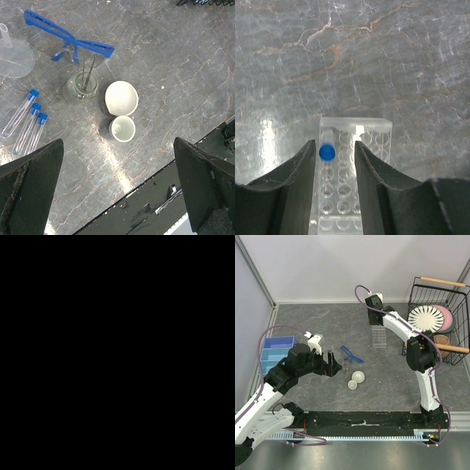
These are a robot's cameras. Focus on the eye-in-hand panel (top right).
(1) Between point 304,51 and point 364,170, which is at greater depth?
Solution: point 304,51
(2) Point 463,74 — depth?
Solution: 0.243 meters
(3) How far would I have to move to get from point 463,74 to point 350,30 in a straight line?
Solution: 0.147 meters
